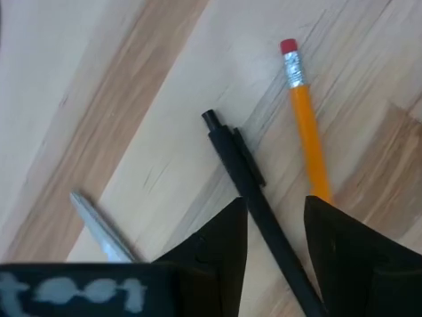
- lateral move to align with the orange pencil near x=304, y=130 (cm; positive means left): -1
- the black pen near x=233, y=155 left or right of hand: left
- remaining stroke from fingertips to the orange pencil near x=304, y=130 (cm): 2
